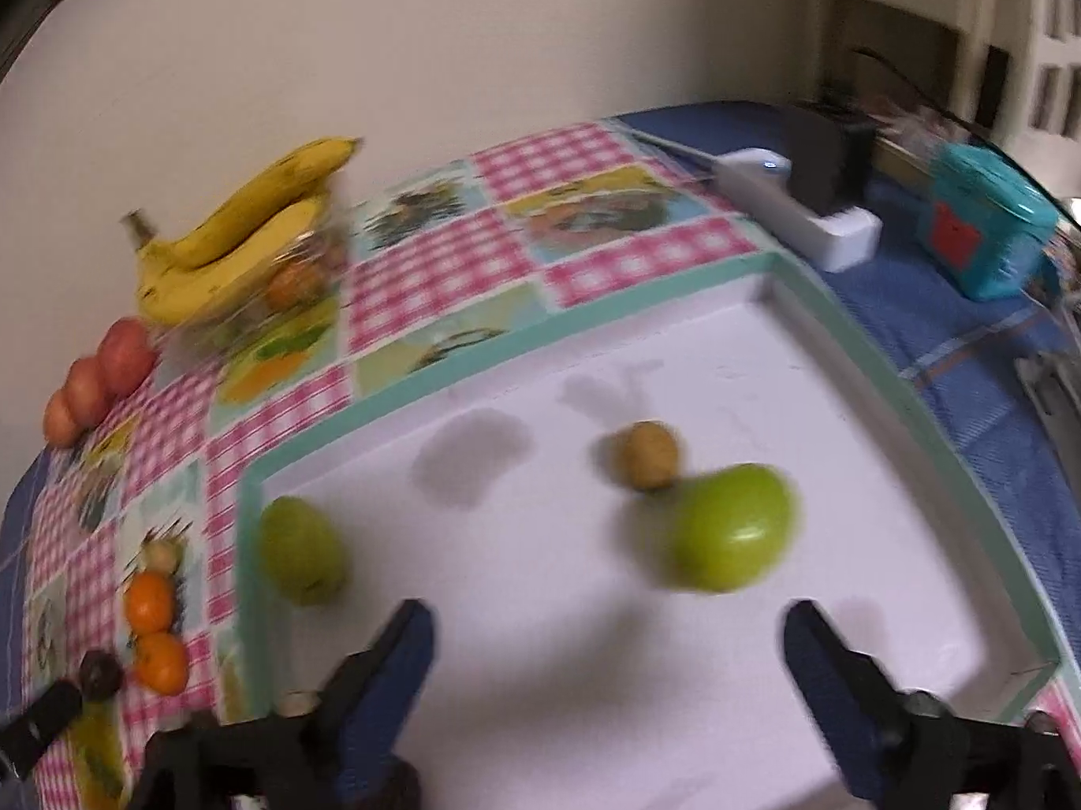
Is the strip of image to the left of the green fruit at x=736, y=518 narrower than the strip to its right?
Answer: No.
To back away from the green fruit at x=736, y=518, should the gripper move toward the right or left side of the image?
Answer: Left.
